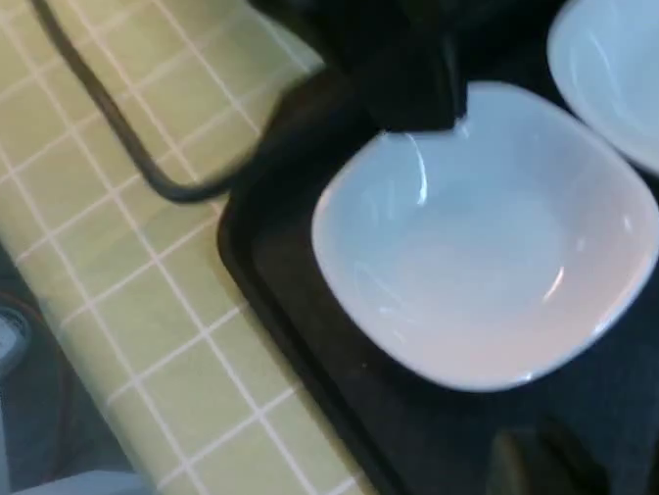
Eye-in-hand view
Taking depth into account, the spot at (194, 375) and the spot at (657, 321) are 20 centimetres apart.
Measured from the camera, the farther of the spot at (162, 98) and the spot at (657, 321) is the spot at (162, 98).
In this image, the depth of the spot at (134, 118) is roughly 47 centimetres.
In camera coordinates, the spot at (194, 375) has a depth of 41 centimetres.
